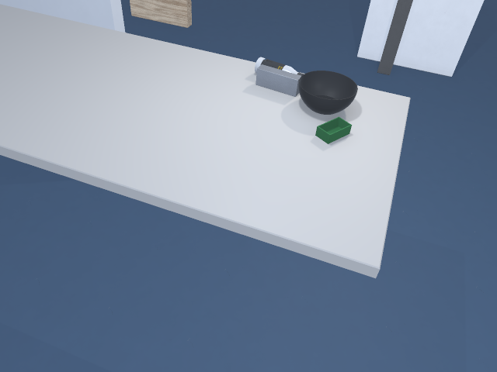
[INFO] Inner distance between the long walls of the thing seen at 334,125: 1.4 in
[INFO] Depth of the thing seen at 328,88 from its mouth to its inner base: 2.2 in
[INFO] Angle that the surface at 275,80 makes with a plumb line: 0°
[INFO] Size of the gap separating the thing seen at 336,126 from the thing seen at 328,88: 0.9 in
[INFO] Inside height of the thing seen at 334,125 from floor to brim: 0.9 in
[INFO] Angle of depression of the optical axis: 42°
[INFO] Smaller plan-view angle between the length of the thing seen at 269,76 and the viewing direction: 66°
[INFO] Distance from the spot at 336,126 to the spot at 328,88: 5.9 in
